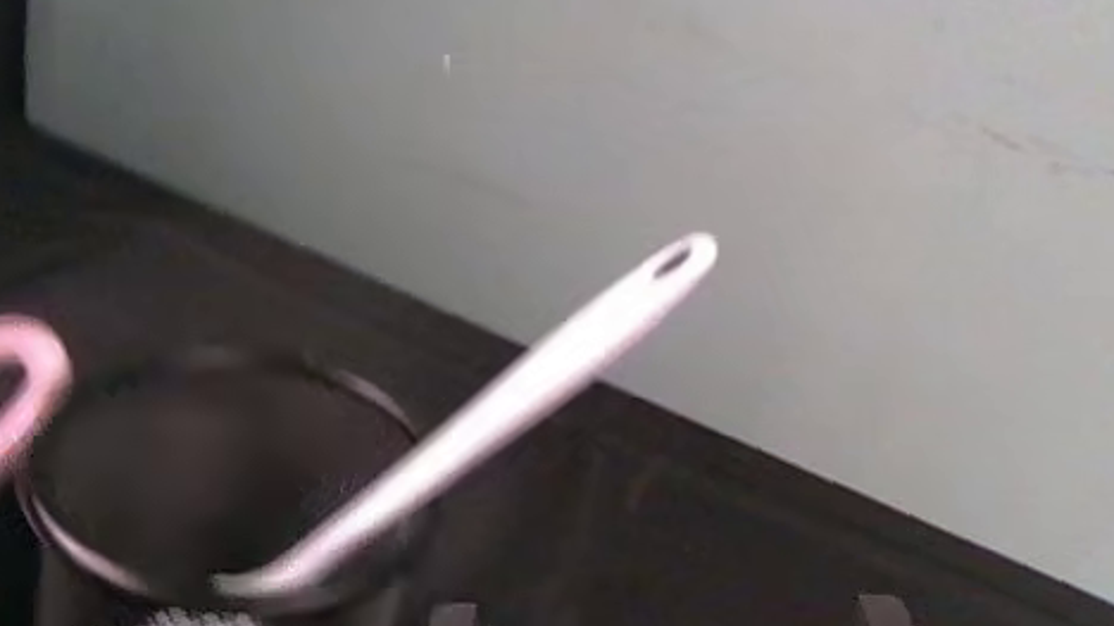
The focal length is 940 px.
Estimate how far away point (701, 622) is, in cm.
36.3
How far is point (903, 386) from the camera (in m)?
0.767
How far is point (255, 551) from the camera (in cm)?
25.3
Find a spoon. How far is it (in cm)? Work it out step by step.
Position in the image: (498, 403)
Endpoints: (241, 601), (718, 248)
Apparent size = sqrt((718 - 241)**2 + (601 - 248)**2) = 593 px
Actual size ~ 12.5 cm
Depth = focal length * actual size / apparent size = 940 * 12.5 / 593 = 19.8 cm
